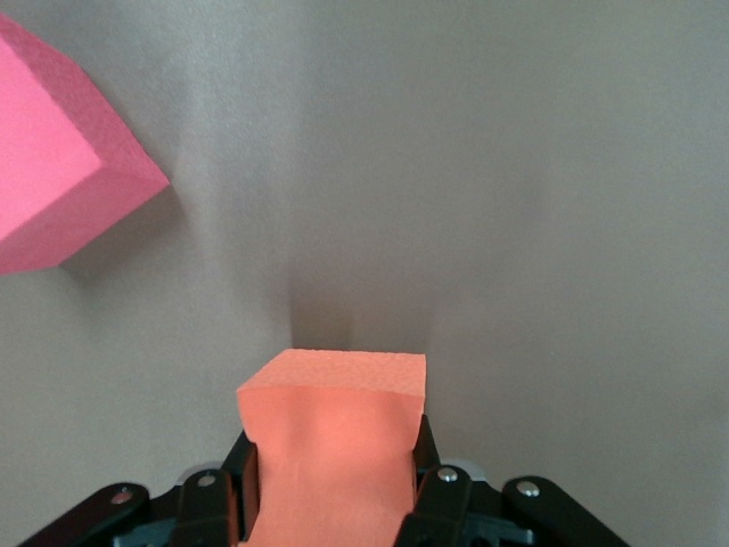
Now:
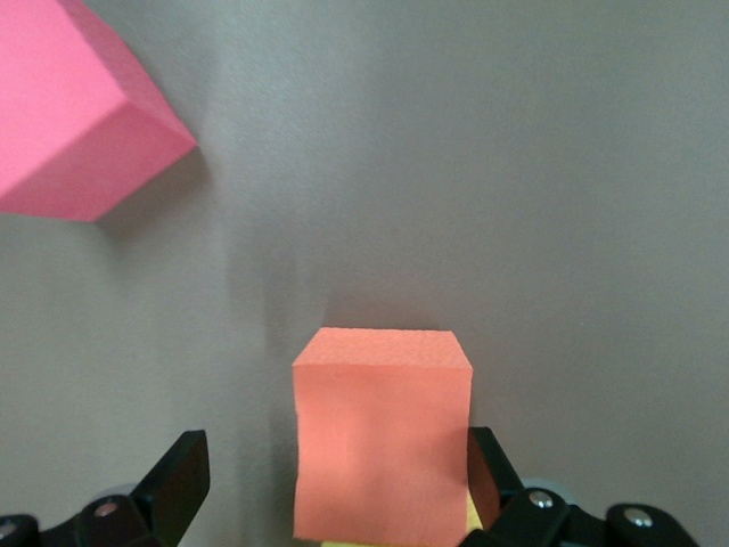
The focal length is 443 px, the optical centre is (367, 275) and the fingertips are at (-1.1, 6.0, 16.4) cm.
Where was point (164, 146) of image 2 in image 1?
[136, 192]
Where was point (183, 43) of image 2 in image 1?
[151, 75]
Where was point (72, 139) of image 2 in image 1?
[44, 207]
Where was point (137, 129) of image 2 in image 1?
[110, 185]
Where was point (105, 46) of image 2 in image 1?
[70, 93]
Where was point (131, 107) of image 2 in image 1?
[106, 170]
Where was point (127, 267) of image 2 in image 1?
[96, 311]
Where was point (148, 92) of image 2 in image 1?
[118, 137]
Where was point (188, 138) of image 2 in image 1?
[160, 179]
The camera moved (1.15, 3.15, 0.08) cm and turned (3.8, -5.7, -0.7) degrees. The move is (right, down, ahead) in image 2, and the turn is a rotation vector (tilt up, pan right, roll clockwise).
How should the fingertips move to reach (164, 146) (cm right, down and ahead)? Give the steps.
In image 1: (136, 192)
Lens distortion: small
Without the rotation = (136, 192) rotated by (-3.8, 5.7, 0.7) degrees = (192, 223)
Parallax in y = 223 − 146 = 77 px
Pixels from centre = 223 − 275 = -52 px
Depth = (focal length × move down − pixels from centre × move ahead) / parallax = (443 × 3.15 − (-52) × 0.08) / 77 = (1395.45 − (-4.16)) / 77 = 1399.61 / 77 = 18.2 cm
Right of the camera = (x − centre x) × depth / focal length = (164 − 367) × 18.2 / 443 = -8.3 cm
Down from the camera = (y − centre y) × depth / focal length = (146 − 275) × 18.2 / 443 = -5.3 cm
Offset = (right, down, depth) − fingertips = (-8.3, -5.3, 18.2) − (-1.1, 6.0, 16.4) = (-7.2, -11.3, 1.8) cm
Between the fingers? no
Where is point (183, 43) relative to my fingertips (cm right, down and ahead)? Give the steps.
In image 1: (151, 75)
Lens distortion: small
Without the rotation = (151, 75) rotated by (-3.8, 5.7, 0.7) degrees = (210, 115)
Parallax in y = 115 − 43 = 72 px
Pixels from centre = 115 − 275 = -160 px
Depth = (focal length × move down − pixels from centre × move ahead) / parallax = (443 × 3.15 − (-160) × 0.08) / 72 = (1395.45 − (-12.8)) / 72 = 1408.25 / 72 = 19.6 cm
Right of the camera = (x − centre x) × depth / focal length = (183 − 367) × 19.6 / 443 = -8.1 cm
Down from the camera = (y − centre y) × depth / focal length = (43 − 275) × 19.6 / 443 = -10.3 cm
Offset = (right, down, depth) − fingertips = (-8.1, -10.3, 19.6) − (-1.1, 6.0, 16.4) = (-7.0, -16.3, 3.2) cm
Between the fingers? no
